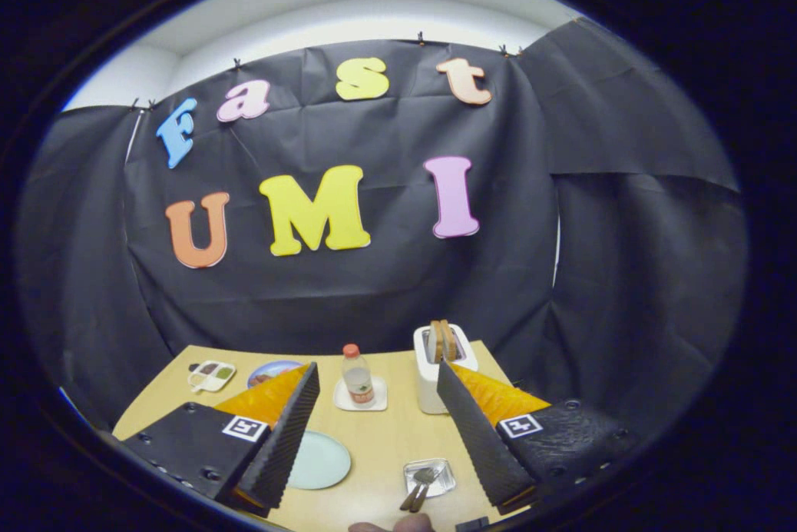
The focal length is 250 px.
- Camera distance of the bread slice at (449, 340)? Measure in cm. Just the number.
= 49.1
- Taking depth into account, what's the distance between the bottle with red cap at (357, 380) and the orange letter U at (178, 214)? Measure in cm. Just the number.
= 92.8
